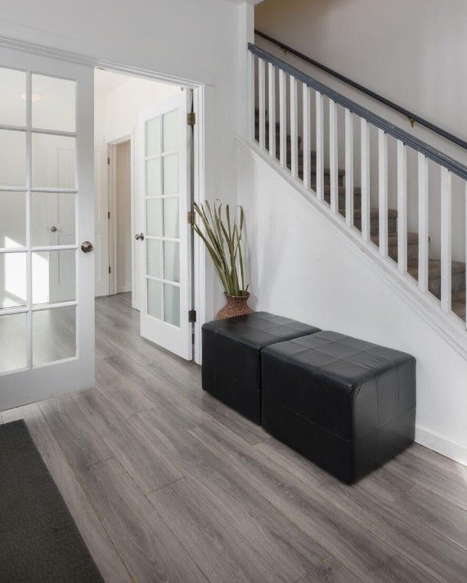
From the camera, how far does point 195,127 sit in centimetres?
309

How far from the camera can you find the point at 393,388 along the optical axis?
195 cm

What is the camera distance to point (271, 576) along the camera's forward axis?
1.31m

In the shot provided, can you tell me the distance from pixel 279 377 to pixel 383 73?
2646 mm

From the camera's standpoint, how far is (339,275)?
249 cm

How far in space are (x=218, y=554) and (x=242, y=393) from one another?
1012 mm

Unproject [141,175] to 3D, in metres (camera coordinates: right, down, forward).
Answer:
(-0.80, -1.01, 3.75)

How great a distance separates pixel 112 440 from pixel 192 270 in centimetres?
145

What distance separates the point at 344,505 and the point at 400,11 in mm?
3418

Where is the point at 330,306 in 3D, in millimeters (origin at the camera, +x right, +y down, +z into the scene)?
(581, 92, 2582)

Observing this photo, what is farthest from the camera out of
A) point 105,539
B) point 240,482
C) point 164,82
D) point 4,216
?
point 164,82

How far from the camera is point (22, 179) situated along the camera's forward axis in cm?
241

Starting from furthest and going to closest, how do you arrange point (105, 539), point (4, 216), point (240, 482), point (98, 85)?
point (98, 85)
point (4, 216)
point (240, 482)
point (105, 539)

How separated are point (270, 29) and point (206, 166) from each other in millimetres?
2153

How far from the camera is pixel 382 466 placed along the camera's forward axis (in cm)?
193

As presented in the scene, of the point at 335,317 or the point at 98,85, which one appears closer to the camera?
the point at 335,317

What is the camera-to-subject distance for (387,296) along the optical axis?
2246 millimetres

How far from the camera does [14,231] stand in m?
2.41

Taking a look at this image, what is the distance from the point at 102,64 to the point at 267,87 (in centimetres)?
158

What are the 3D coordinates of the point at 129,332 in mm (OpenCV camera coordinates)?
(-992, 395, 4082)

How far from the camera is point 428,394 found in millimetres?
2075

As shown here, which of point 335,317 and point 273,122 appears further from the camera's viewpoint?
point 273,122

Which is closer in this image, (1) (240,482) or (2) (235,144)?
(1) (240,482)
